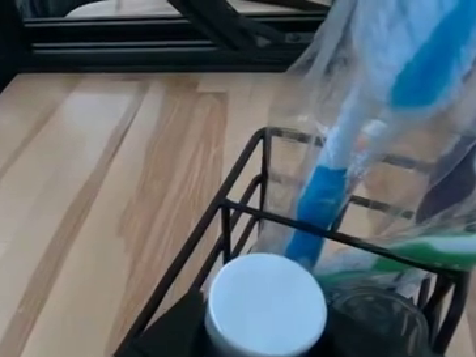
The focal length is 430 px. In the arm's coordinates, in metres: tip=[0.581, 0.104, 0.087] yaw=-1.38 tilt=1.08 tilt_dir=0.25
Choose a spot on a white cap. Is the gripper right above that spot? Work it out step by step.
White cap: at (264, 311)
Going straight down, the gripper lands at: (249, 309)
Offset right in the picture: about 0.003 m
Offset up in the picture: about -0.016 m
Picture right, in the arm's axes = (cos(yaw), sin(yaw)) = (cos(-1.38), sin(-1.38)) = (0.190, -0.982)
Picture up, in the arm's axes = (-sin(yaw), cos(yaw)) = (0.982, 0.190)
Move = offset right * picture right + offset up * picture up = 0.003 * (0.190, -0.982) + (-0.016) * (0.982, 0.190) = (-0.015, -0.006) m
Target = tip + move = (0.581, 0.104) + (-0.015, -0.006) = (0.566, 0.098) m
Length of the move = sqrt((-0.015)^2 + (-0.006)^2) = 0.016 m
Lined up (within 0.02 m)? 0.016 < 0.02, so yes
